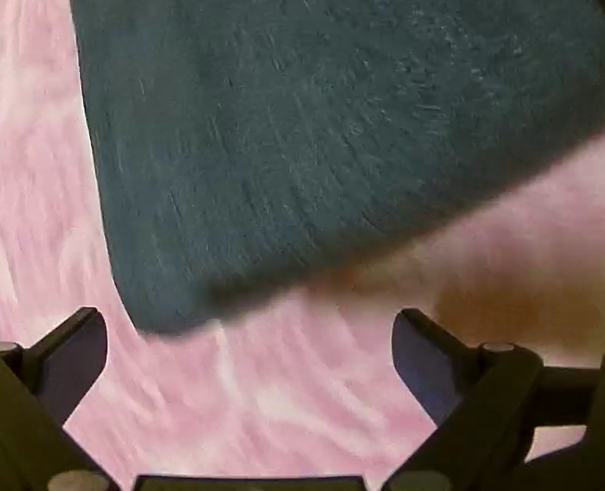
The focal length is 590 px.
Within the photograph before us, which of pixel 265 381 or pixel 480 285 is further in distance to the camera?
pixel 265 381

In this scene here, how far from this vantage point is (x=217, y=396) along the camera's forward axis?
217 millimetres

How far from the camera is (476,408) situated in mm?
82

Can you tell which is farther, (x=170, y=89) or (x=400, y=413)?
(x=170, y=89)

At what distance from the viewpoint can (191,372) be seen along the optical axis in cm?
22.6

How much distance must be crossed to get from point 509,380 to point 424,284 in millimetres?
69

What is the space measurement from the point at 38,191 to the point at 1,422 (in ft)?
0.866

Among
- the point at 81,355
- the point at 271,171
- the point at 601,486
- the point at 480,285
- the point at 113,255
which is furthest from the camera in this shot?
the point at 113,255

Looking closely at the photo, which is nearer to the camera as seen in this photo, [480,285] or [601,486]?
[601,486]

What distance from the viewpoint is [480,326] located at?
0.483 ft

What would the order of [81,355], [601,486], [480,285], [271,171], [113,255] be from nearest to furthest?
[601,486] < [81,355] < [480,285] < [271,171] < [113,255]

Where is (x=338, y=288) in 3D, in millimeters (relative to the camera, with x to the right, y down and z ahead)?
(11, 13, 176)

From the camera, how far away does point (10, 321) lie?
355 millimetres

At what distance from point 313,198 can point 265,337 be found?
5.4 cm

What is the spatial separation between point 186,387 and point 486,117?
15.8 centimetres

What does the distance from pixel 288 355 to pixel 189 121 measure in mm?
91

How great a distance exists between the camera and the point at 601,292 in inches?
4.92

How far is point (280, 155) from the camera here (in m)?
0.180

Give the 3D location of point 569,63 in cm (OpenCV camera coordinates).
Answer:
(6.2, -4.0, 12.0)

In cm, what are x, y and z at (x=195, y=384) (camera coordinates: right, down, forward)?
(-4.2, 5.6, 22.6)

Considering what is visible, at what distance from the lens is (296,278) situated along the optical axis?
18.4 cm

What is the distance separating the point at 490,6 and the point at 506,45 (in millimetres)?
11

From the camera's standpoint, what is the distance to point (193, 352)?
224 millimetres
